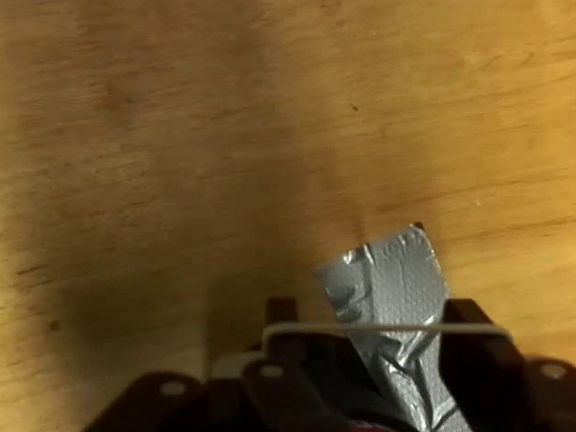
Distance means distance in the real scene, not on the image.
Measured point to point, the point at x=140, y=242 and the point at x=502, y=108 are 15.5 cm apart.
Along the camera's viewing axis, the point at x=542, y=176 is 28.1 cm out.
By my estimate, the point at x=137, y=74 is 25.4 cm from the camera.
The point at x=39, y=413 has a depth from the camera of 25.4 cm.
The z-distance from the camera to the point at x=429, y=142 is 27.3 cm.
